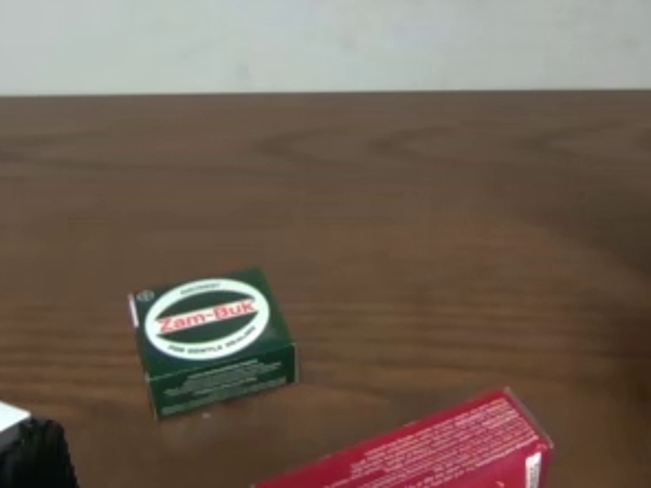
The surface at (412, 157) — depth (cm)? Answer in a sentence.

The z-distance from the camera to the surface at (412, 157) is 51.3 cm.

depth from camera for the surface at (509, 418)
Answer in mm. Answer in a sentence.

The distance between the lens and the surface at (509, 418) is 221 mm.

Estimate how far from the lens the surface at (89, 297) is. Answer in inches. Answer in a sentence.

The surface at (89, 297) sits 15.5 in from the camera.

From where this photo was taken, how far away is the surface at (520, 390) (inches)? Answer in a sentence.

The surface at (520, 390) appears at a camera distance of 12.9 in.

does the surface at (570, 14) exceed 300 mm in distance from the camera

Yes

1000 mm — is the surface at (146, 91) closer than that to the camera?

Yes

